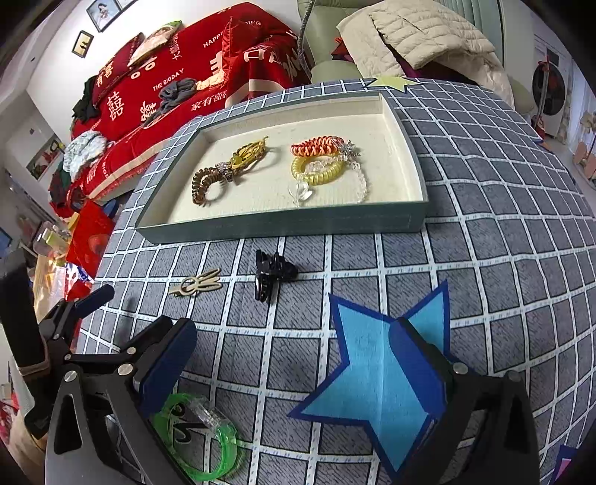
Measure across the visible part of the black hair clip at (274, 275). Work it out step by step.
Physical size ≈ 3.1 cm
Edges: (255, 275), (296, 276)
Apparent size = √((296 - 255)² + (276 - 275)²) = 41 px
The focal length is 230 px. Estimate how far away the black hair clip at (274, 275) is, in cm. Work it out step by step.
Distance from the camera = focal length × physical size / apparent size = 230 × 3.1 / 41 = 17.4 cm
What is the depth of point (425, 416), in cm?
9.7
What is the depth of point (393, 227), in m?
0.161
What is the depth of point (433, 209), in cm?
16.8
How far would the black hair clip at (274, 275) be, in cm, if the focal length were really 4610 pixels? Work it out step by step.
Distance from the camera = focal length × physical size / apparent size = 4610 × 3.1 / 41 = 348.6 cm
